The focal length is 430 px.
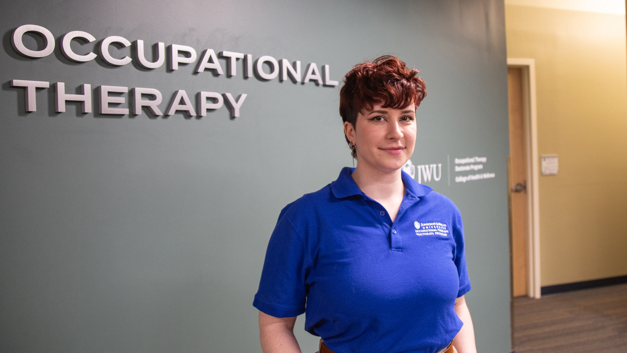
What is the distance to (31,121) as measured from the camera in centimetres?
161

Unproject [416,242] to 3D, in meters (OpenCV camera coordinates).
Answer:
(0.27, 0.17, 1.11)

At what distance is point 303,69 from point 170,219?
98cm

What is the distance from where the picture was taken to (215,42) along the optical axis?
1956mm

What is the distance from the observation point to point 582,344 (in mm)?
3314

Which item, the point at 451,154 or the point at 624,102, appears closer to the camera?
the point at 451,154

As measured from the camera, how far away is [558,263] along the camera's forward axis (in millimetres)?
4602

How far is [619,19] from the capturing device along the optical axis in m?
4.75

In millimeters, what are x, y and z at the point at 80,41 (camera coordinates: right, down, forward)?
(-913, -529, 1688)

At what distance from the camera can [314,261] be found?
3.67 ft

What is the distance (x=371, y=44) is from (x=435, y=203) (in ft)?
4.81

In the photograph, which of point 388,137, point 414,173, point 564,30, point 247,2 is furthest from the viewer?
point 564,30

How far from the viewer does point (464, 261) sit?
4.34 ft

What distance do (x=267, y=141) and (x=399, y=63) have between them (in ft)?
3.37

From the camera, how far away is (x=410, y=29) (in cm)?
262

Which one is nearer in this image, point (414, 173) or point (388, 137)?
point (388, 137)

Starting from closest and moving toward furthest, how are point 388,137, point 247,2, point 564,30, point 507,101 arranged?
point 388,137, point 247,2, point 507,101, point 564,30

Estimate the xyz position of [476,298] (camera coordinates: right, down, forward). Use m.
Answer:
(1.09, 0.82, 2.90)

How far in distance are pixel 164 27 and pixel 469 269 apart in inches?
91.1

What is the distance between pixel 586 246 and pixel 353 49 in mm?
3916

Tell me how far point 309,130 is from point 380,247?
123 centimetres

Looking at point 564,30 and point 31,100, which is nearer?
point 31,100

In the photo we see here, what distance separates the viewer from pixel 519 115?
4484 millimetres
